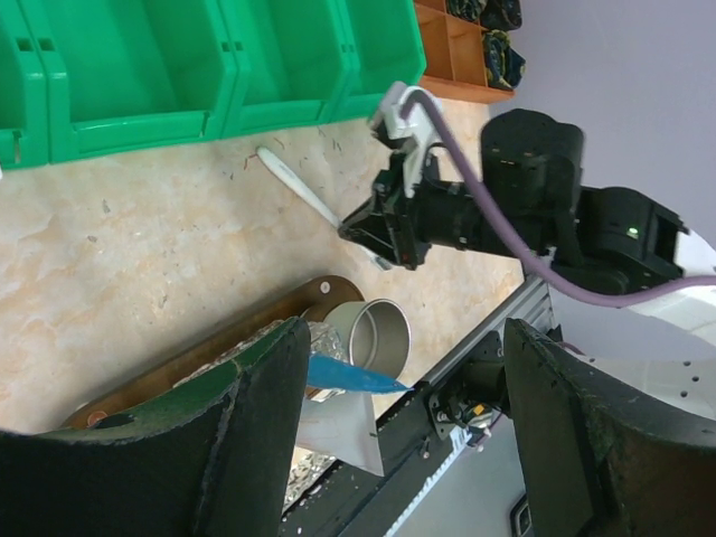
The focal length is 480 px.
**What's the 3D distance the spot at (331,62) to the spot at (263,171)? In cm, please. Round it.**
approx. 12 centimeters

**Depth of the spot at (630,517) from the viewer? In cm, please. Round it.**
approx. 6 centimeters

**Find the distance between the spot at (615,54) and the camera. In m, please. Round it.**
approx. 0.66 meters

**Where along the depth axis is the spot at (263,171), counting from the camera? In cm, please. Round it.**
approx. 47 centimeters

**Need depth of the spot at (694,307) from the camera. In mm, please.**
approx. 339 millimeters

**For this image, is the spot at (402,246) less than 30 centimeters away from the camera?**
no

